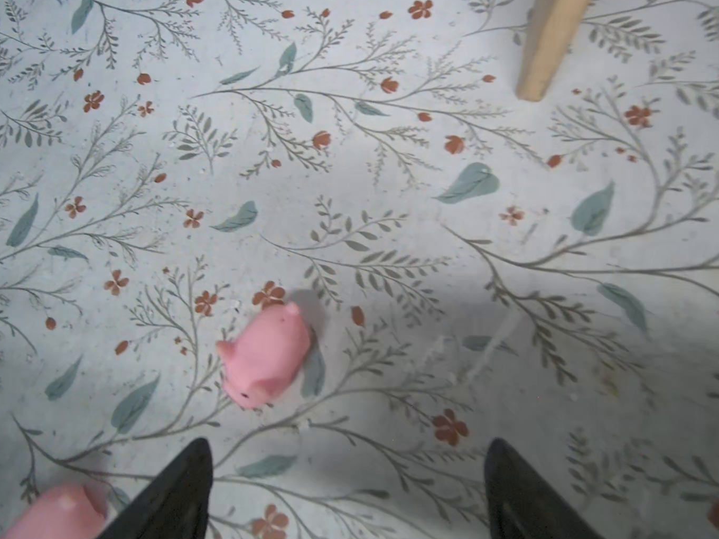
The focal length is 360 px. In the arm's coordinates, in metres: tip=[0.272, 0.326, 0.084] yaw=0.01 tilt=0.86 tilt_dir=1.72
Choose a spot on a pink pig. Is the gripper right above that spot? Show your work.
Pink pig: pixel (263, 359)
Where the gripper would land: (371, 436)
Error right in the picture ≈ -0.043 m
Error up in the picture ≈ 0.030 m
Picture right, in the arm's axes = (cos(yaw), sin(yaw)) = (cos(0.01), sin(0.01)) = (1.000, 0.010)
Picture up, in the arm's axes = (-sin(yaw), cos(yaw)) = (-0.010, 1.000)
Move = error right × picture right + error up × picture up = -0.043 × (1.000, 0.010) + 0.030 × (-0.010, 1.000) = (-0.043, 0.030) m
Goal = tip + move = (0.272, 0.326) + (-0.043, 0.030) = (0.229, 0.356) m
Length of the move = √((-0.043)² + 0.030²) = 0.052 m
Lined up (within 0.02 m)? 0.052 ≥ 0.02, so no
